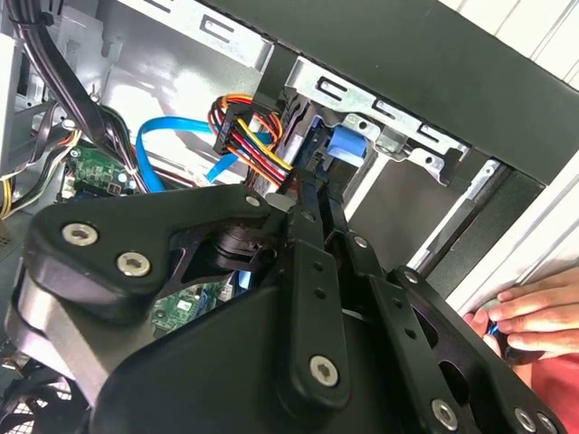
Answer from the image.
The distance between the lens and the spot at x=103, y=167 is 31.1 centimetres.
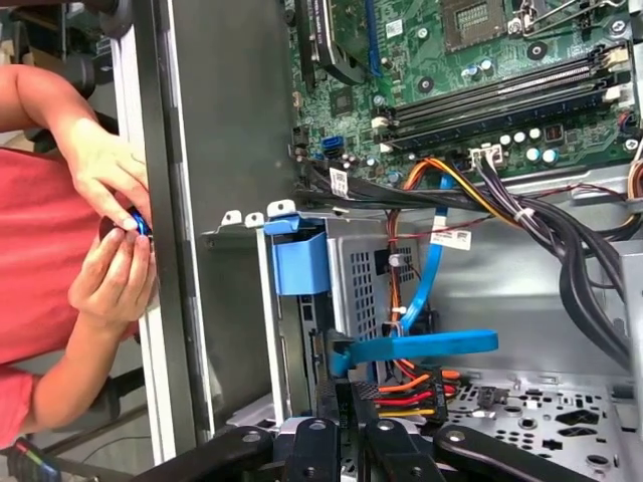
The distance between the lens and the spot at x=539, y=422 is 23.1 centimetres.
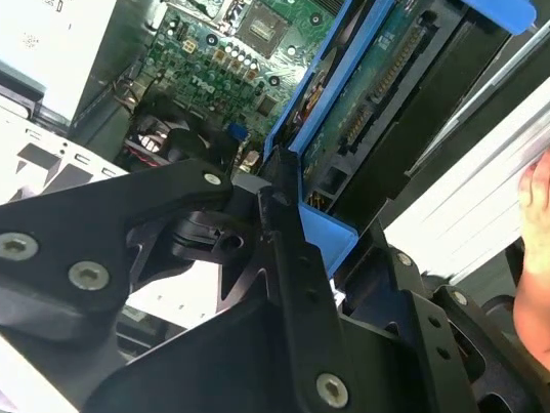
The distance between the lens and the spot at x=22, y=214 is 7.2 centimetres.
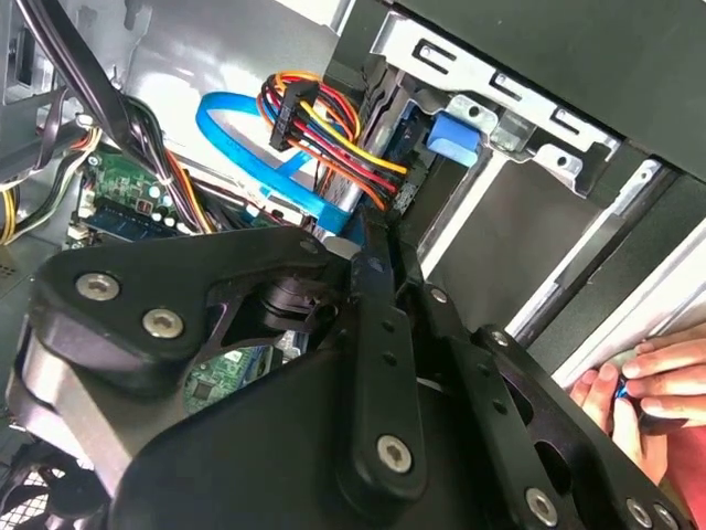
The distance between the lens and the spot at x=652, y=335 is 39.4 centimetres.
